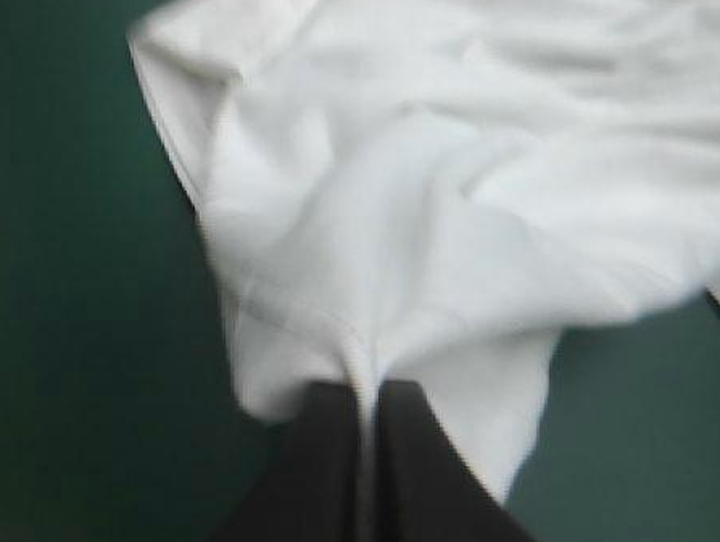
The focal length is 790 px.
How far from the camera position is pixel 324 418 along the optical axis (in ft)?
0.337

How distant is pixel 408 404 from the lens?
107mm

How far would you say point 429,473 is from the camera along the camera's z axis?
0.090 metres

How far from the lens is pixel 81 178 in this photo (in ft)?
1.187

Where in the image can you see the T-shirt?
(498, 155)

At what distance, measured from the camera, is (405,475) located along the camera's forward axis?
0.090m

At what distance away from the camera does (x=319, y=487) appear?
0.087 metres

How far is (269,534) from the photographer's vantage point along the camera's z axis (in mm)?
79
